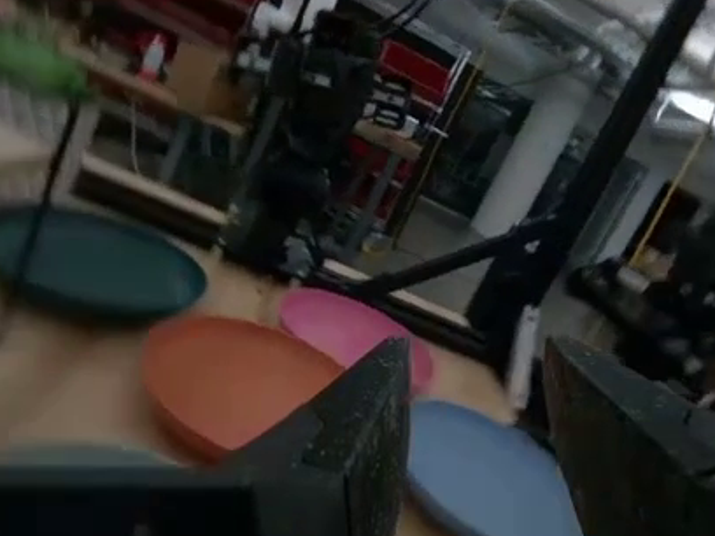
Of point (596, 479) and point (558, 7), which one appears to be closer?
point (596, 479)

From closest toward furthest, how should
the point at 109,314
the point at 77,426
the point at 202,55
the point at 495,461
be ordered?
the point at 77,426, the point at 109,314, the point at 495,461, the point at 202,55

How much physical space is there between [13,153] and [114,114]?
10.702 ft

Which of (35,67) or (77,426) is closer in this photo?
(77,426)

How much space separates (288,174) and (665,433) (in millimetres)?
698

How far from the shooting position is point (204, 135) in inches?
120.56

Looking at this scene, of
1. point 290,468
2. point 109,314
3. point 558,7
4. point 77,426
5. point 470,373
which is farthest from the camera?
point 558,7

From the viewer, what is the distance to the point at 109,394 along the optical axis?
1.432 feet

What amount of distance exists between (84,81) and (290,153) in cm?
22.9

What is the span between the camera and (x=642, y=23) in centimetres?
363.9

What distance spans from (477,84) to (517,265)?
413.6 centimetres

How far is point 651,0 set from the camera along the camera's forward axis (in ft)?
11.86

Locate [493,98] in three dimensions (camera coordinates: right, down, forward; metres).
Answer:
(1.150, -1.427, 4.679)

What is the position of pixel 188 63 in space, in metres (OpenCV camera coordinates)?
(-0.753, -0.924, 2.682)

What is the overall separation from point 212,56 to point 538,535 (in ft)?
8.52

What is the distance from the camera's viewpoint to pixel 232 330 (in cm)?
55.2

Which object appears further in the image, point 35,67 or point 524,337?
point 524,337

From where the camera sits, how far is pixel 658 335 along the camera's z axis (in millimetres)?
826

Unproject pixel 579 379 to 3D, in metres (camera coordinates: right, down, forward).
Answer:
(0.034, 0.017, 0.082)

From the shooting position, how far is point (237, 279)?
0.74 meters

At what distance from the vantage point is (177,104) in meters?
2.71

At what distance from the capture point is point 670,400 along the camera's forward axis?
7.3cm

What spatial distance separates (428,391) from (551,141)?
4.55 m
